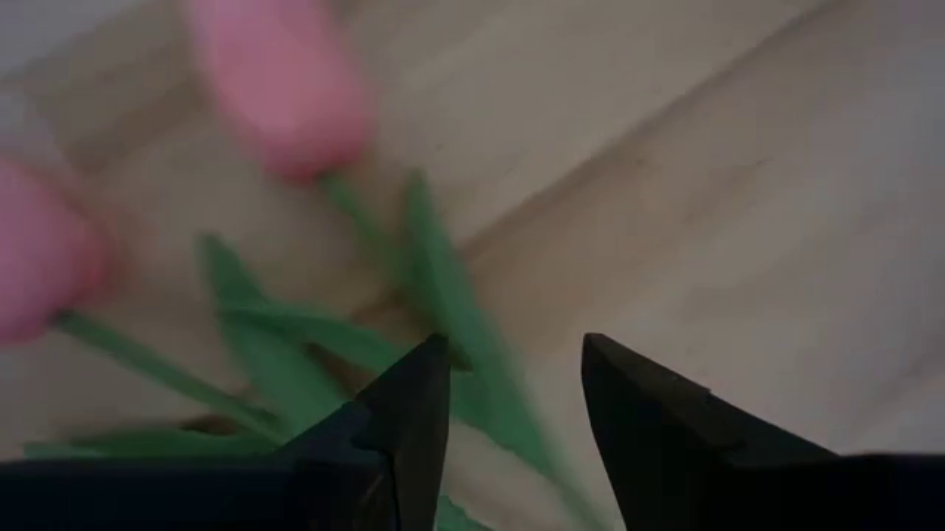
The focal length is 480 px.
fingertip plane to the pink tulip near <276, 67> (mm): 20
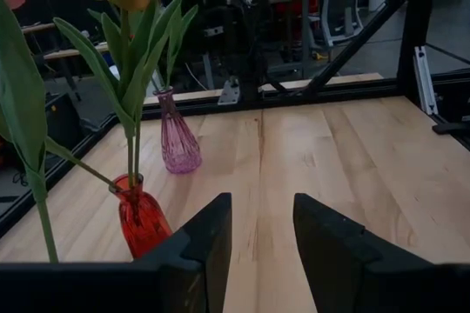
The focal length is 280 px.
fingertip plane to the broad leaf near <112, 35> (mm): 130
